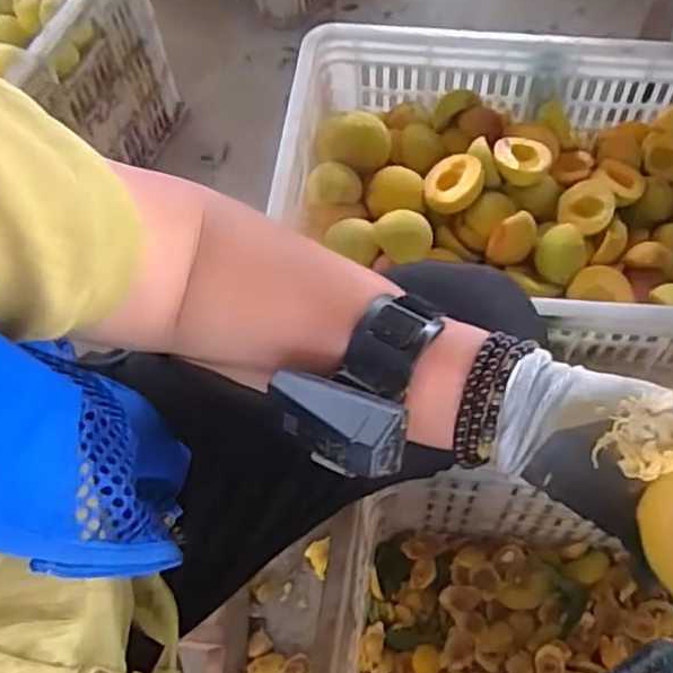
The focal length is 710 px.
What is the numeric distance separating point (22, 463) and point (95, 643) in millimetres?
96

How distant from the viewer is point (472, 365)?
12.93 inches

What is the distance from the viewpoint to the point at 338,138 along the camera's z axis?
778 millimetres

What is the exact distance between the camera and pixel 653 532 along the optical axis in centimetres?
30.8

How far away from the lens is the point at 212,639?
72.8 centimetres

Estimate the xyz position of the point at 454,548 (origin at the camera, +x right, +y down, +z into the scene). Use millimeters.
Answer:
(129, 230, 738)

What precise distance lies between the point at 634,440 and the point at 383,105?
0.686m

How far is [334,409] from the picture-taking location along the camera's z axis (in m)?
0.321

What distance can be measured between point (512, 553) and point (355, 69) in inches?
22.94

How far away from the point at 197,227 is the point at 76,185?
78 mm

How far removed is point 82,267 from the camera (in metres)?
0.300

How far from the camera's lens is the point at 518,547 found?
71.6cm

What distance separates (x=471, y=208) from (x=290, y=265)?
1.405 feet

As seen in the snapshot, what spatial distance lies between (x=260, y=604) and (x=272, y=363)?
0.503m

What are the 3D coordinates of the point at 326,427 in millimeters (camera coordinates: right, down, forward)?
(-3, 42, 316)

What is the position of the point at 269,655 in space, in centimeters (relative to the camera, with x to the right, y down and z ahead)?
(-6.9, 34.5, 74.4)

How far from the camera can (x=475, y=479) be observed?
0.595 m

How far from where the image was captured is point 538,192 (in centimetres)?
76.7
